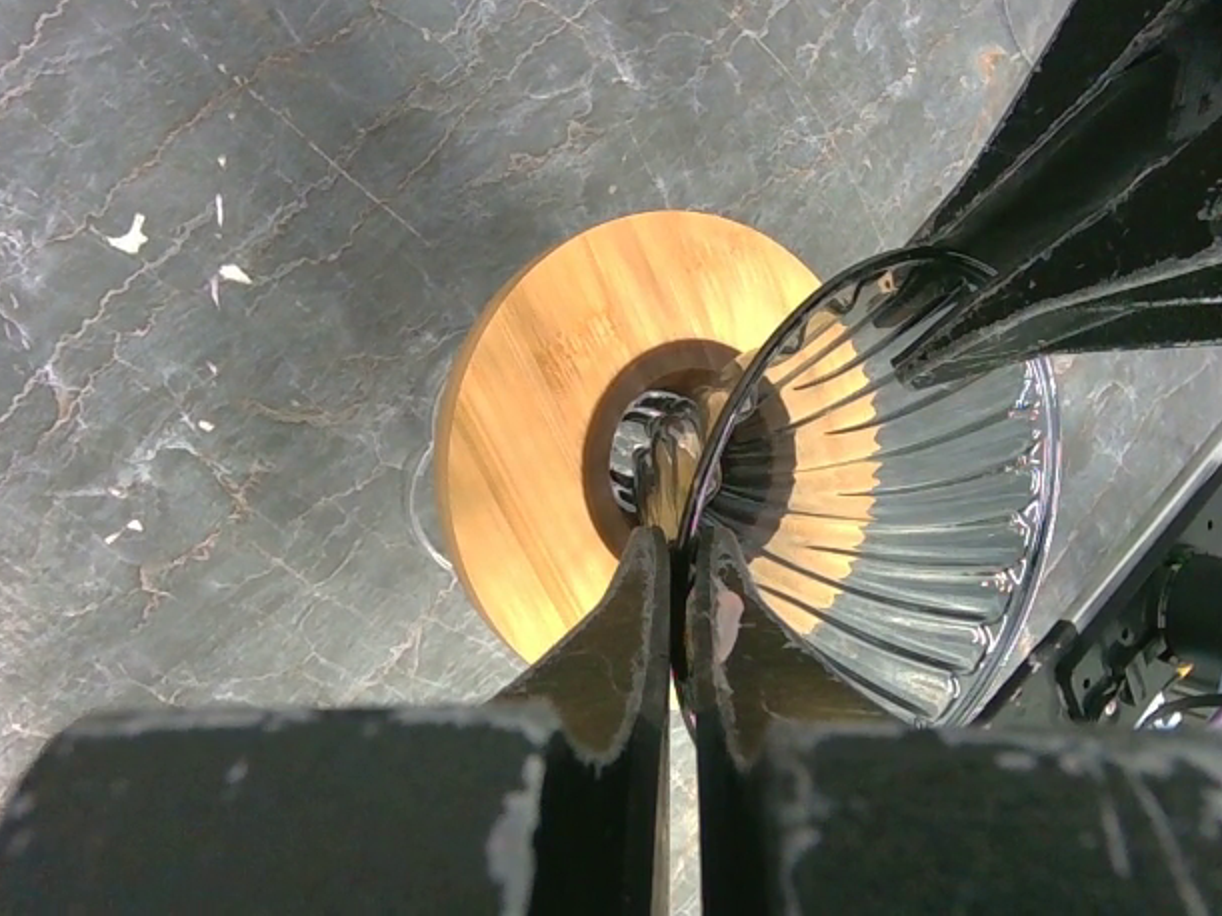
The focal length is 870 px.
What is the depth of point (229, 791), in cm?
3.2
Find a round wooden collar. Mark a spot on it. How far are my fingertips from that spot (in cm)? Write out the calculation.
Where the fingertips would meet: at (684, 546), depth ≈ 14.9 cm
Round wooden collar: at (667, 291), depth ≈ 20.2 cm
Forward = object depth - fingertip depth = 20.2 - 14.9 = 5.3 cm
Right of the fingertips ≈ -0.5 cm
Down from the fingertips ≈ -5.3 cm
Total distance = √(forward² + right² + down²) = √(5.3² + (-0.5)² + (-5.3)²) = 7.5 cm
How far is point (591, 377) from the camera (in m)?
0.193
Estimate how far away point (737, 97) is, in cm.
32.3
